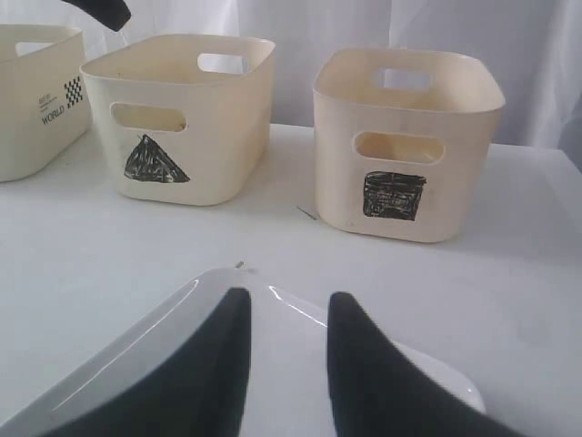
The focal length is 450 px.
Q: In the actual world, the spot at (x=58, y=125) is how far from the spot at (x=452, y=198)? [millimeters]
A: Looks like 530 millimeters.
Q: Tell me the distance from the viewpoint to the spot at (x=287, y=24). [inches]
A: The depth is 29.7 inches.
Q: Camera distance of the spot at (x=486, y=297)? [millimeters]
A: It's roughly 397 millimeters from the lens.
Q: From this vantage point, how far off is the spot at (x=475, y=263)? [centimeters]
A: I'd estimate 43.8 centimeters.
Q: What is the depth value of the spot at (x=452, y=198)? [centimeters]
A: Around 42.6 centimeters.
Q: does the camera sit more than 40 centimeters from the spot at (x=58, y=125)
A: Yes
